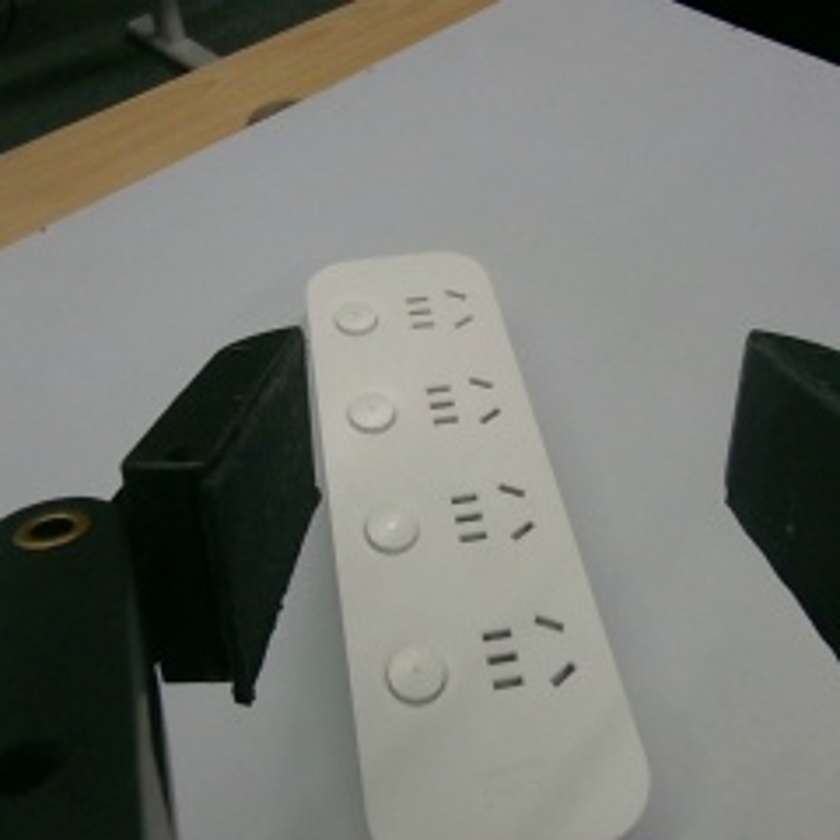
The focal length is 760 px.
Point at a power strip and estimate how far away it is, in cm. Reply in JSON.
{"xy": [498, 736], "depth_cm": 18.2}
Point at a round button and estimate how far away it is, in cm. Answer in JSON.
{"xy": [414, 670], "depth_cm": 19.0}
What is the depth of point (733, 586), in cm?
24.1
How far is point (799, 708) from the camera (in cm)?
21.8
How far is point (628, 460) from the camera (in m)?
0.271
